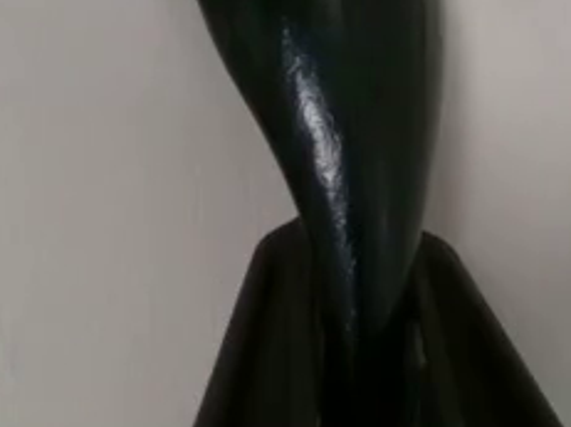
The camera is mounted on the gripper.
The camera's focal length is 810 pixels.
Q: How far does the camera sit from point (x=33, y=188)? Tell me briefly.
A: 0.125 m or so.
Q: Is point (x=354, y=252) out past 0.07 m from the camera? Yes or no?
A: Yes.
Q: camera to point (x=189, y=225) distance pls
Tell me briefly.
A: Estimated at 0.125 m.
Q: Looking at this photo, what's the depth of point (x=48, y=252)? Tell me briefly.
A: Somewhere near 0.124 m.
Q: I need to know: is point (x=532, y=65) nearer the camera than point (x=302, y=122) is? Yes or no?
A: No.
Q: How far does point (x=354, y=252) sit from point (x=213, y=265)? Tell me briefly.
A: Estimated: 0.028 m.
Q: what is distance of point (x=213, y=265) to the camera
Tell me briefly.
A: I'd estimate 0.125 m.
